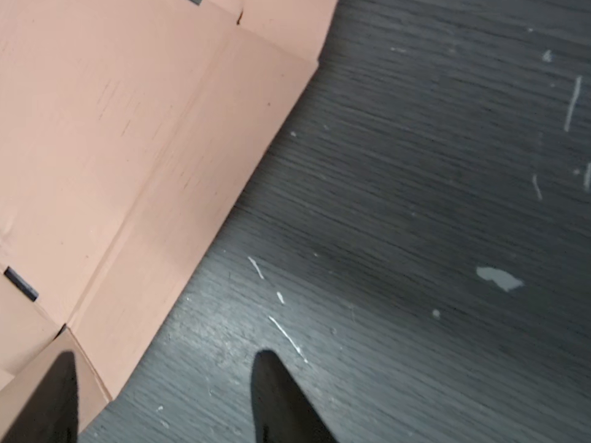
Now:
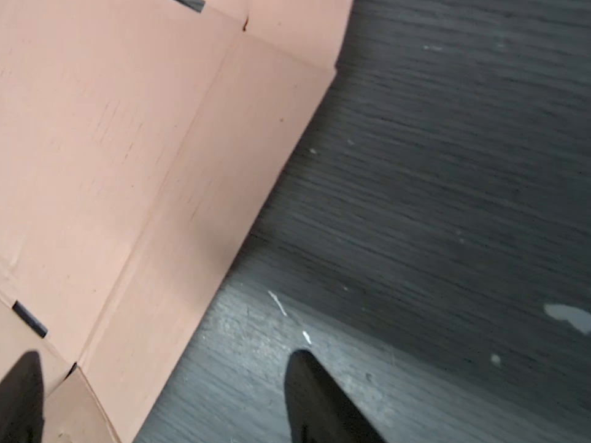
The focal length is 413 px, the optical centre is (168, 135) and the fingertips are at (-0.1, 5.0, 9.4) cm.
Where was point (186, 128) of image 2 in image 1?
[181, 109]
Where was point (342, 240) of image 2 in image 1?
[314, 212]
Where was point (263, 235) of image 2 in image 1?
[246, 207]
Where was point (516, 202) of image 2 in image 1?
[458, 182]
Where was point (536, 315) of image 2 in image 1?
[469, 276]
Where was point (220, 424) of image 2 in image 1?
[199, 377]
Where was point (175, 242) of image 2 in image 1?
[166, 212]
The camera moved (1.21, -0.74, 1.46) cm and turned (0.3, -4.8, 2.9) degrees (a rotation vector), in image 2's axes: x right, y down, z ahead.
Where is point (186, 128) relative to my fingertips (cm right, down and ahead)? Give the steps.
Match in image 1: (181, 109)
Lens distortion: small
Corrected for the turn = (181, 109) rotated by (-0.3, 4.8, -2.9) degrees = (214, 110)
Shift in x = 214 - 186 = 28 px
Pixels from centre = 214 - 168 = 46 px
Depth = (focal length · move right - pixels from centre · move ahead) / shift = (413 · 1.21 - 46 · 1.46) / 28 = (499.73 - 67.16) / 28 = 432.57 / 28 = 15.4 cm
Right of the camera = (x - centre x) · depth / focal length = (186 - 168) · 15.4 / 413 = 0.7 cm
Down from the camera = (y - centre y) · depth / focal length = (128 - 135) · 15.4 / 413 = -0.3 cm
From the fingertips = (right, down, depth) - fingertips = (0.7, -0.3, 15.4) - (-0.1, 5.0, 9.4) = (0.8, -5.3, 6.0) cm
Is that point where the fingertips would close? no
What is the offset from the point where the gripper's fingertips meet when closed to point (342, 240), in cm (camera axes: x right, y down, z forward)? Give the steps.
Match in image 1: (314, 212)
Lens distortion: small
Corrected for the turn = (314, 212) rotated by (-0.3, 4.8, -2.9) degrees = (358, 208)
Shift in y = 208 - 240 = -32 px
Pixels from centre = 208 - 135 = 73 px
Depth = (focal length · move down - pixels from centre · move ahead) / shift = (413 · (-0.74) - 73 · 1.46) / (-32) = (-305.62 - 106.58) / (-32) = -412.2 / (-32) = 12.9 cm
Right of the camera ≈ 5.5 cm
Down from the camera ≈ 3.1 cm
From the fingertips = (right, down, depth) - fingertips = (5.5, 3.1, 12.9) - (-0.1, 5.0, 9.4) = (5.6, -1.9, 3.5) cm
Is that point where the fingertips would close? no
